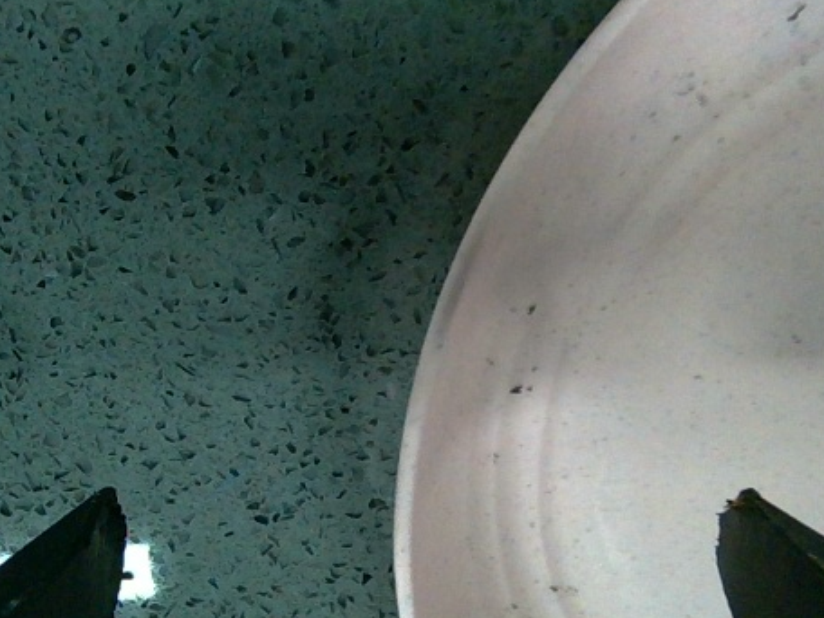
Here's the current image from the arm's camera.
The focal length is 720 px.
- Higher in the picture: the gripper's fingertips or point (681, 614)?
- The gripper's fingertips.
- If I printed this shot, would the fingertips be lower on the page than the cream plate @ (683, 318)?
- Yes.
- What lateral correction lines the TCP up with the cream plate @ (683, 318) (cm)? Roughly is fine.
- 5 centimetres right.
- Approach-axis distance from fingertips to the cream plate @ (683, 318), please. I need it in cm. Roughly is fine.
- 4 centimetres.
